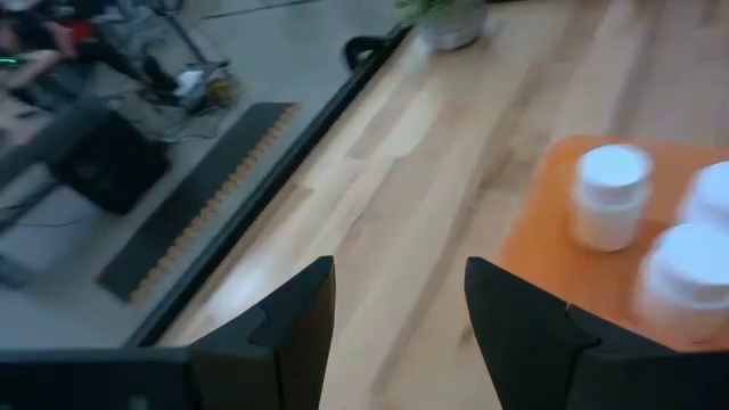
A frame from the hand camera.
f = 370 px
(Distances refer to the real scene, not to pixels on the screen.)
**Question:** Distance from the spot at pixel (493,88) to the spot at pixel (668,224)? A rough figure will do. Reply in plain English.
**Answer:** It's about 25 centimeters.

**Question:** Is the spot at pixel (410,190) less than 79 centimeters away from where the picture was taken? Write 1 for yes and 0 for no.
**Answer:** 1

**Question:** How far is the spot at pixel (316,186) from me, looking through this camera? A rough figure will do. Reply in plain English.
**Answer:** It's 47 centimeters away.

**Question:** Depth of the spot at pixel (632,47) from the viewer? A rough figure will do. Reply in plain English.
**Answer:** About 42 centimeters.

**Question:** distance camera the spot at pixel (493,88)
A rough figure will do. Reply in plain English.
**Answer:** Approximately 46 centimeters.

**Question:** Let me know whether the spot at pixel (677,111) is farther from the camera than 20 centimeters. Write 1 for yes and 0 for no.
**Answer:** 1

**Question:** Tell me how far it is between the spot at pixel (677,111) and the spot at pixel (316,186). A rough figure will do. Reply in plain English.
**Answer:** The distance is about 39 centimeters.

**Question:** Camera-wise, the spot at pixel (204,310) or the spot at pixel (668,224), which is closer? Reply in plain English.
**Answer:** I'd say the spot at pixel (668,224).

